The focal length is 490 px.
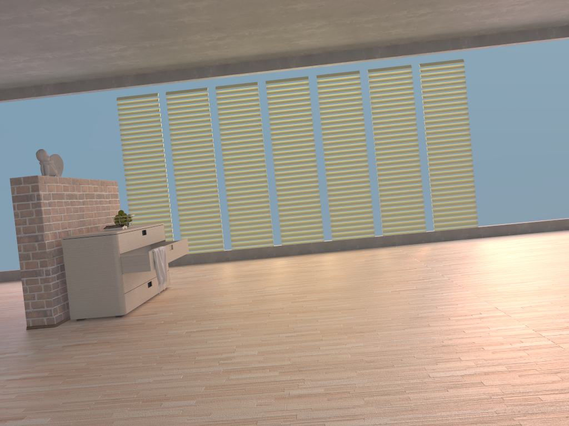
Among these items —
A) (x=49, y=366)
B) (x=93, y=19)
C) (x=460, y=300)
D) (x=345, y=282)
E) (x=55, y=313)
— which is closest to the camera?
(x=49, y=366)

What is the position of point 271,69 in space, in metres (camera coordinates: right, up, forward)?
(-0.16, 1.79, 6.14)

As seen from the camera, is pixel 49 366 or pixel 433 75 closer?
pixel 49 366

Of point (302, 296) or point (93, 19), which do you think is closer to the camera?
point (302, 296)

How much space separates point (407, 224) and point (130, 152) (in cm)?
363

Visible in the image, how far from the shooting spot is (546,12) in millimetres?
5374

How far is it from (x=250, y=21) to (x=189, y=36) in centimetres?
70

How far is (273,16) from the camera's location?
4.71 metres

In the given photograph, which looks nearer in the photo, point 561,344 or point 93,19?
point 561,344

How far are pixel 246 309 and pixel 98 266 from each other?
1.10 m

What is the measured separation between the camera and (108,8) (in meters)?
4.15

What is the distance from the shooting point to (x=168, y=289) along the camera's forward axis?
4515 millimetres

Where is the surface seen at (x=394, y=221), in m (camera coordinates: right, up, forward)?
(1.37, -0.10, 6.15)

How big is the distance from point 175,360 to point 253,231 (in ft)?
12.8

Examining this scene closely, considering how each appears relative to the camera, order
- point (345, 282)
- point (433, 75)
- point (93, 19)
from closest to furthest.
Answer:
point (345, 282) < point (93, 19) < point (433, 75)

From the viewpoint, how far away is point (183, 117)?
20.5 ft

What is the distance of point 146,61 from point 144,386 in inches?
178

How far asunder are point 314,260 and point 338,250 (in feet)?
2.35

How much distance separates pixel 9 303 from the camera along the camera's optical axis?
4619mm

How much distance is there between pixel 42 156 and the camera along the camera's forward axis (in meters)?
3.62

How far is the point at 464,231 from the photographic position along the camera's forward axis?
6093mm

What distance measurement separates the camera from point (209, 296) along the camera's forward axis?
3.99 metres

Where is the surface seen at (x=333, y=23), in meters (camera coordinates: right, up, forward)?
(0.50, 1.95, 5.04)
